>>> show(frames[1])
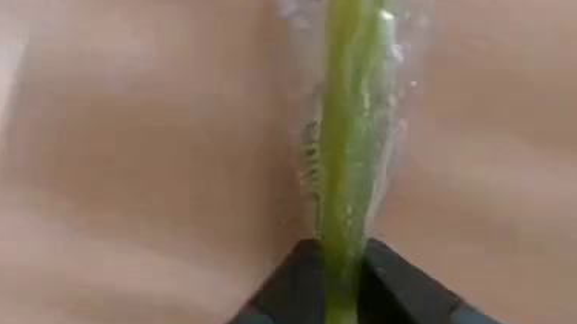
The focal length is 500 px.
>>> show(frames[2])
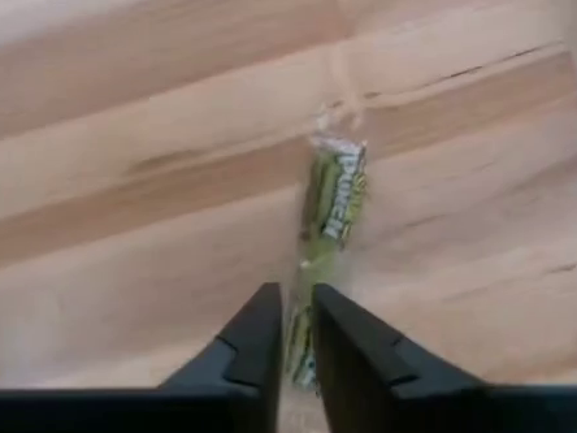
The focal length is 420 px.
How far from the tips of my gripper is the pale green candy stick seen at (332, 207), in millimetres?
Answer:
53 millimetres
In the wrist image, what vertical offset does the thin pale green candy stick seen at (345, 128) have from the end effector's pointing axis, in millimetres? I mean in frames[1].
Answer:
up 31 millimetres
